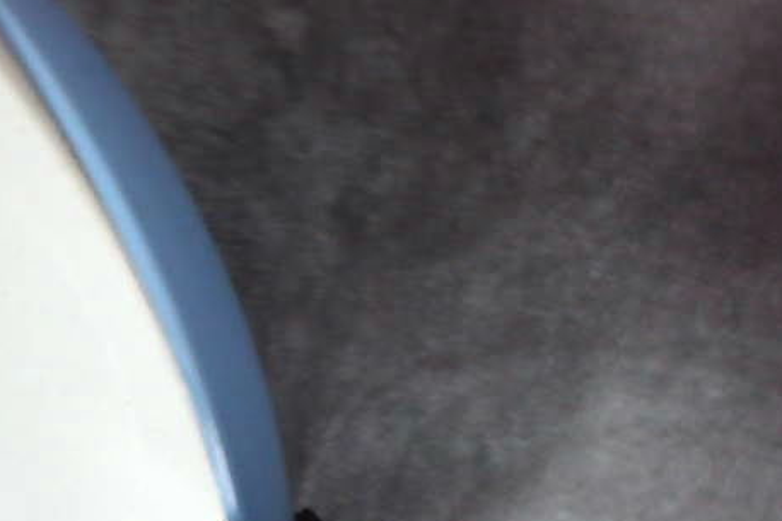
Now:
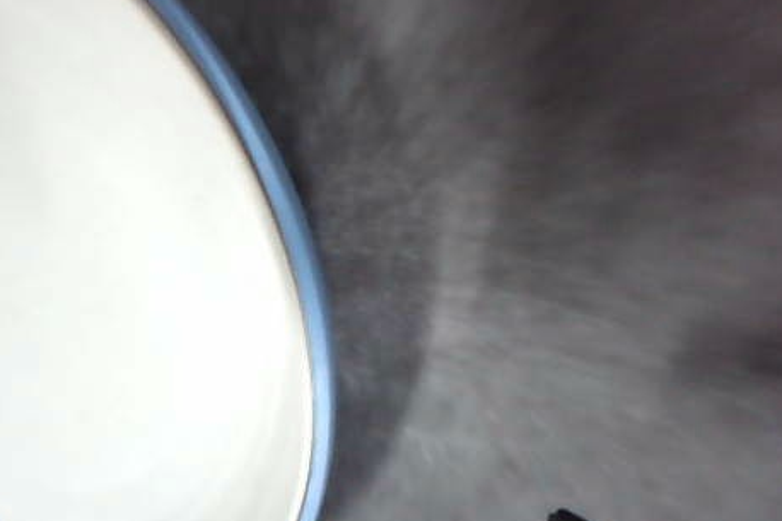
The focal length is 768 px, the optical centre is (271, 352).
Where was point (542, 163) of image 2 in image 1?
[743, 231]
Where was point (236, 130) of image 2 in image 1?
moved
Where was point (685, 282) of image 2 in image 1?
out of view
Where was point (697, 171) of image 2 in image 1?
out of view
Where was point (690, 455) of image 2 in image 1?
out of view
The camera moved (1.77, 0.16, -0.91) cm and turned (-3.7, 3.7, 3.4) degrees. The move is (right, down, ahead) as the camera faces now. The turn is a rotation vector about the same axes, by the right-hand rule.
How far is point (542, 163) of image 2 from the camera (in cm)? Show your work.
In image 1: (743, 231)
Lens distortion: small
Corrected for the turn = (743, 231) rotated by (3.7, -3.7, -3.4) degrees = (674, 159)
Shift in x = 674 - 542 = 132 px
Pixels from centre = 674 - 271 = 403 px
Depth = (focal length * move right - pixels from centre * move ahead) / shift = (768 * 1.77 - 403 * (-0.91)) / 132 = (1359.36 - (-366.73)) / 132 = 1726.09 / 132 = 13.1 cm
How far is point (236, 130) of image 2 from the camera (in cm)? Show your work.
In image 1: it moved, so can't triangulate
Estimated depth: about 13.8 cm
